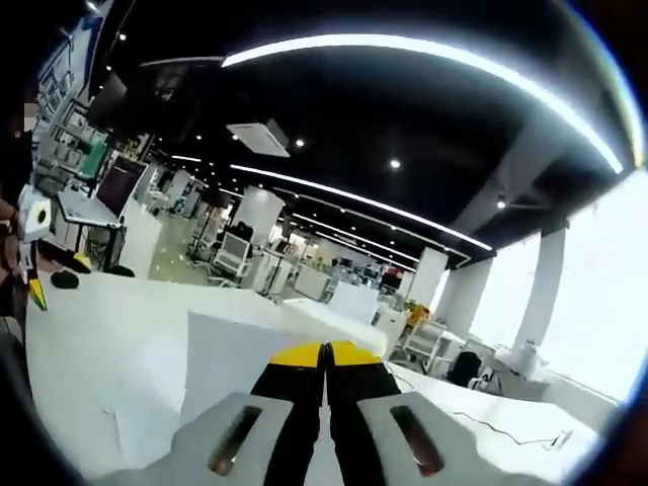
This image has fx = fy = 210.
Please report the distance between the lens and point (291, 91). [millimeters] roughly 2232 mm
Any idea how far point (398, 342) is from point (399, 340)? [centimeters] roughly 3.8 cm
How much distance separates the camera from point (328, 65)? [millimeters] roughly 1660 mm
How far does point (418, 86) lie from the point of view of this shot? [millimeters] roughly 1524 mm
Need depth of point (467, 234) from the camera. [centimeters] roughly 375.0 cm
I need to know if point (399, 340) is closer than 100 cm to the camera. no
